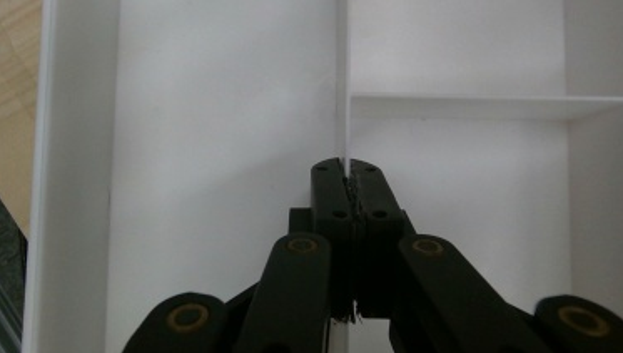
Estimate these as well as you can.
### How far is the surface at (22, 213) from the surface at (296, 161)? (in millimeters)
107mm

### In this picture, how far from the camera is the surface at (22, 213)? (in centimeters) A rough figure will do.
14cm

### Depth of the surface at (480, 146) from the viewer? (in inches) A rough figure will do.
6in

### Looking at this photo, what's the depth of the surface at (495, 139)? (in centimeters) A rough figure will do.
14cm

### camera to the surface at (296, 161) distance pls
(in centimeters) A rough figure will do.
14cm

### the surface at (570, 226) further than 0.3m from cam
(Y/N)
N

